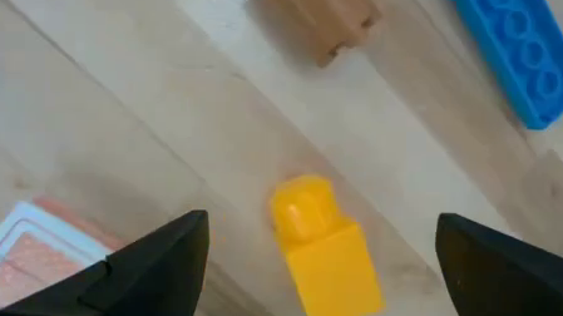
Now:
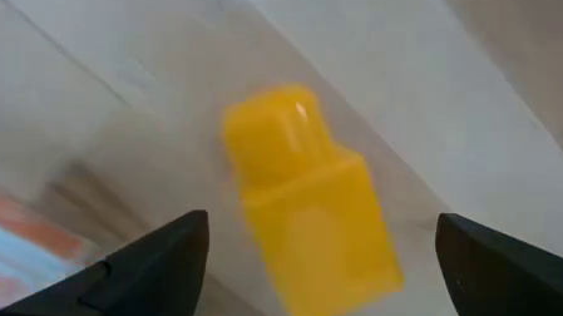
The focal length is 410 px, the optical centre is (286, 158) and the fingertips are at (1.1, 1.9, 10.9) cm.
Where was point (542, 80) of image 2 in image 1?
[484, 169]
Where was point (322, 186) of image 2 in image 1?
[337, 245]
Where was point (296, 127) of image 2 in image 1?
[318, 203]
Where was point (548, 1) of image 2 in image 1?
[486, 118]
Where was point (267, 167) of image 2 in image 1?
[299, 229]
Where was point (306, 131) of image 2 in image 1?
[324, 205]
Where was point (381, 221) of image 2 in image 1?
[372, 267]
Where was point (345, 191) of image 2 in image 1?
[350, 248]
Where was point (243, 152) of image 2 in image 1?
[283, 218]
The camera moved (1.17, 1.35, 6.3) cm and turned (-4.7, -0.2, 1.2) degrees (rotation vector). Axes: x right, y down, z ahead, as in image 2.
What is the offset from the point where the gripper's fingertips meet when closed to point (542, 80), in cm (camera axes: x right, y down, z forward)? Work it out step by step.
In image 1: (484, 169)
Lens distortion: small
Without the rotation = (484, 169) rotated by (4.7, 0.2, -1.2) degrees = (486, 131)
Parallax in x = 486 - 542 = -56 px
Pixels from centre = 486 - 286 = 200 px
Depth = (focal length · move right - pixels from centre · move ahead) / parallax = (410 · 1.17 - 200 · 6.3) / (-56) = (479.7 - 1260) / (-56) = -780.3 / (-56) = 13.9 cm
Right of the camera = (x - centre x) · depth / focal length = (542 - 286) · 13.9 / 410 = 8.7 cm
Down from the camera = (y - centre y) · depth / focal length = (80 - 158) · 13.9 / 410 = -2.6 cm
Offset = (right, down, depth) - fingertips = (8.7, -2.6, 13.9) - (1.1, 1.9, 10.9) = (7.6, -4.5, 3.0) cm
Is that point where the fingertips would close? no
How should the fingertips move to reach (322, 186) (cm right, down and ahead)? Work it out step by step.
In image 1: (337, 245)
Lens distortion: small
Without the rotation = (337, 245) rotated by (4.7, 0.2, -1.2) degrees = (339, 209)
Parallax in y = 209 - 186 = 23 px
Pixels from centre = 209 - 158 = 51 px
Depth = (focal length · move down - pixels from centre · move ahead) / parallax = (410 · 1.35 - 51 · 6.3) / 23 = (553.5 - 321.3) / 23 = 232.2 / 23 = 10.1 cm
Right of the camera = (x - centre x) · depth / focal length = (322 - 286) · 10.1 / 410 = 0.9 cm
Down from the camera = (y - centre y) · depth / focal length = (186 - 158) · 10.1 / 410 = 0.7 cm
Offset = (right, down, depth) - fingertips = (0.9, 0.7, 10.1) - (1.1, 1.9, 10.9) = (-0.2, -1.2, -0.8) cm
Is that point where the fingertips would close? maybe
